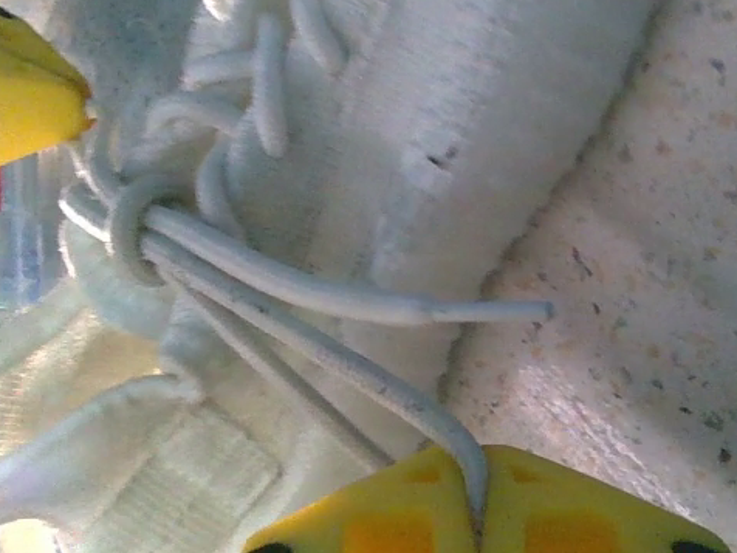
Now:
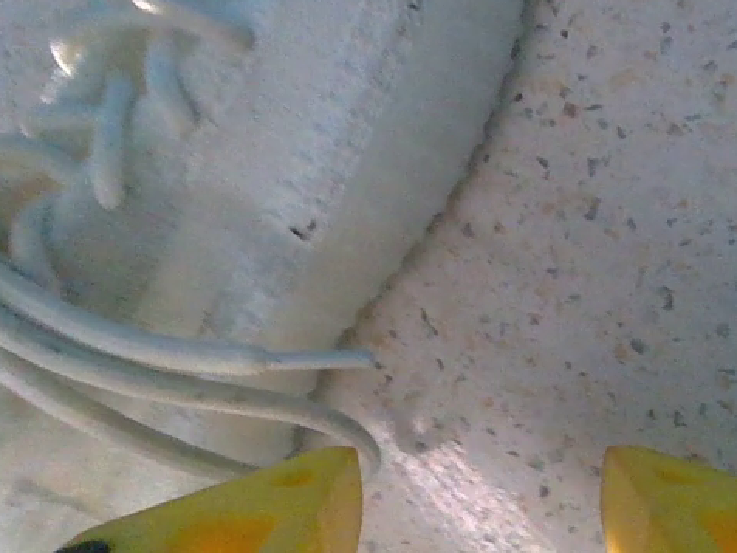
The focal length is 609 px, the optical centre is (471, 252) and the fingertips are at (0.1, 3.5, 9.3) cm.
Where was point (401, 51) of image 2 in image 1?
out of view
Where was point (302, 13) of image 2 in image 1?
out of view
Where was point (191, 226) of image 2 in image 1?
[347, 166]
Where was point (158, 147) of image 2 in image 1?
[313, 89]
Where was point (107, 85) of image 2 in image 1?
[259, 30]
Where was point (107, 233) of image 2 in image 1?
[277, 180]
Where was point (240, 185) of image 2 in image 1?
[386, 118]
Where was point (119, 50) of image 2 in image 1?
out of view
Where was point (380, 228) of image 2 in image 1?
[524, 153]
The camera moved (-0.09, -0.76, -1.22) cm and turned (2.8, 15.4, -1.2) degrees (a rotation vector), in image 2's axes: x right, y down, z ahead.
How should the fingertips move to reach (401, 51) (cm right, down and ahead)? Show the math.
In image 1: out of view, so can't triangulate
Depth ≈ 11.0 cm
Right of the camera = (x - centre x) * depth / focal length = (401 - 471) * 11.0 / 609 = -1.3 cm
Down from the camera = (y - centre y) * depth / focal length = (51 - 252) * 11.0 / 609 = -3.6 cm
From the fingertips = (right, down, depth) - fingertips = (-1.3, -3.6, 11.0) - (0.1, 3.5, 9.3) = (-1.4, -7.1, 1.7) cm
Is that point where the fingertips would close? no
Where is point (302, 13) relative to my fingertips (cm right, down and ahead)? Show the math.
In image 1: out of view, so can't triangulate
Depth ≈ 11.1 cm
Right of the camera = (x - centre x) * depth / focal length = (302 - 471) * 11.1 / 609 = -3.1 cm
Down from the camera = (y - centre y) * depth / focal length = (13 - 252) * 11.1 / 609 = -4.4 cm
From the fingertips = (right, down, depth) - fingertips = (-3.1, -4.4, 11.1) - (0.1, 3.5, 9.3) = (-3.2, -7.9, 1.8) cm
Is that point where the fingertips would close? no
